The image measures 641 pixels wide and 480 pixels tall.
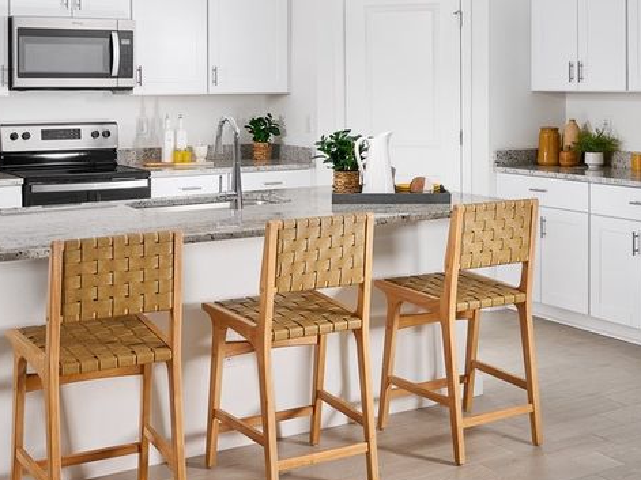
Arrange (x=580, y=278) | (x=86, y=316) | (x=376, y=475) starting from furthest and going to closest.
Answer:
(x=580, y=278) > (x=376, y=475) > (x=86, y=316)

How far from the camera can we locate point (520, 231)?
12.6 feet

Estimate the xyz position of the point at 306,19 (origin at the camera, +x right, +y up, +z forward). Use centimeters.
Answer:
(-9, 140, 650)

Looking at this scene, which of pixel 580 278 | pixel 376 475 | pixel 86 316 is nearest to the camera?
pixel 86 316

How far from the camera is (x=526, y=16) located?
6.21 metres

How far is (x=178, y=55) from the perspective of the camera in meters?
6.33

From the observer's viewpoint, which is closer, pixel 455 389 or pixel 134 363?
pixel 134 363

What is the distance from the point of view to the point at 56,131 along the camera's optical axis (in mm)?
6153

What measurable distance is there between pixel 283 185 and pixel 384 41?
110 cm

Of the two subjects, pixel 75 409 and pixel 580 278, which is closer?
pixel 75 409

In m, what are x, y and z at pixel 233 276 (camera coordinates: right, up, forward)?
(-0.32, -0.14, 3.85)

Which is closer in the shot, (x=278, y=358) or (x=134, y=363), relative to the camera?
(x=134, y=363)

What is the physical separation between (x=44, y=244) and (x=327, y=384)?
143 centimetres

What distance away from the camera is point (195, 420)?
12.7 ft

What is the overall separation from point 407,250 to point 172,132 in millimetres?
2638

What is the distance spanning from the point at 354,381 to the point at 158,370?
34.6 inches

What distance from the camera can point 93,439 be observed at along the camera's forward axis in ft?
12.0

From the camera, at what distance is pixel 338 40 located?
633cm

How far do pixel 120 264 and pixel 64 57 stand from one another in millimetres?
3195

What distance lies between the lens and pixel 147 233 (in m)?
3.01

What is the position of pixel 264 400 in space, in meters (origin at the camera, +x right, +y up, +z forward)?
(-0.18, -0.52, 3.38)

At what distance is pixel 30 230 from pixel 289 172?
10.2 ft

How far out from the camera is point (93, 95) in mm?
6374
